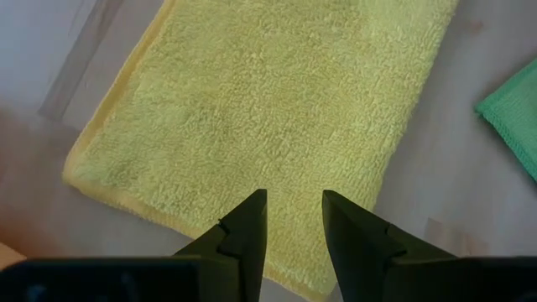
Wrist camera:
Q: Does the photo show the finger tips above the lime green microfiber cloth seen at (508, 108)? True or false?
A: false
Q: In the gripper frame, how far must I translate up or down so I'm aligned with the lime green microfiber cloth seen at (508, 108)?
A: up by 25 millimetres
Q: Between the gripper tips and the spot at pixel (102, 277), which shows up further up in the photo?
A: the gripper tips
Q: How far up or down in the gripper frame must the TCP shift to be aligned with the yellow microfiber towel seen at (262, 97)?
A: up by 33 millimetres
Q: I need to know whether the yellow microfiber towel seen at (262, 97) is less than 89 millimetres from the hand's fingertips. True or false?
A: true
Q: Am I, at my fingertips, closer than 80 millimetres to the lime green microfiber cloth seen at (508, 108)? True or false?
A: false
